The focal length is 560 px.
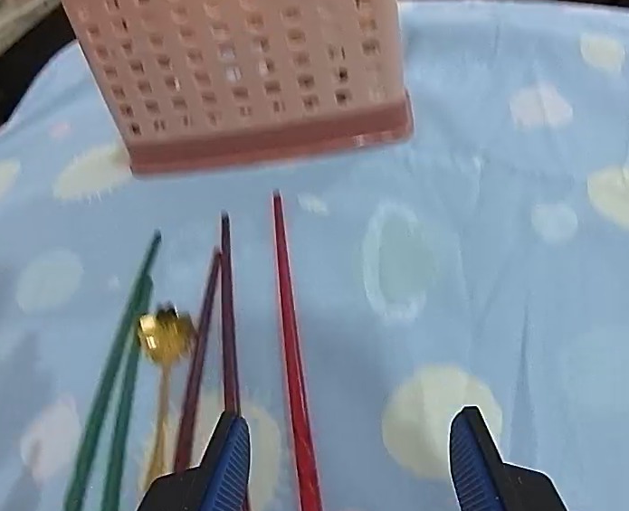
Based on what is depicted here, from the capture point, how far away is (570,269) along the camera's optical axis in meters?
0.239

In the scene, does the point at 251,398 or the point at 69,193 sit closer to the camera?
the point at 251,398

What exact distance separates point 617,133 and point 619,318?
0.457 feet

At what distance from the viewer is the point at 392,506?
185 millimetres

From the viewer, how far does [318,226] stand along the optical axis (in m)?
0.290

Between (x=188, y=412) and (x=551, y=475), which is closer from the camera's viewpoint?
(x=551, y=475)

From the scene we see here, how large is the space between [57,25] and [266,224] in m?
0.559

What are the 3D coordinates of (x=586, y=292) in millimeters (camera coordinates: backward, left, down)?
(-228, -120, 15)

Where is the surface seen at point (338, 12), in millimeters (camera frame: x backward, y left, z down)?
(-272, -11, -127)

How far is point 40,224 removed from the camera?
13.51 inches

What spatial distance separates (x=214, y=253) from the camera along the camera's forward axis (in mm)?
291

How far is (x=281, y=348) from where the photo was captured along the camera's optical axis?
0.793 ft

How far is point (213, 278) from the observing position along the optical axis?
278 mm

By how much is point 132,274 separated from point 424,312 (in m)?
0.156

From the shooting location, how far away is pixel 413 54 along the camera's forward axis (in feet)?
1.281

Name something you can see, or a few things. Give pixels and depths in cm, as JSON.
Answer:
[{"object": "gold spoon", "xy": [163, 342], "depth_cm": 24.8}, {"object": "red chopstick", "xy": [299, 405], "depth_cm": 22.0}, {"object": "pink perforated utensil holder", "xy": [247, 34], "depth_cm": 28.0}]

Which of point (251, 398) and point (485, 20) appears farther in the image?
point (485, 20)

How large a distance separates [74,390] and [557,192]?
262 mm
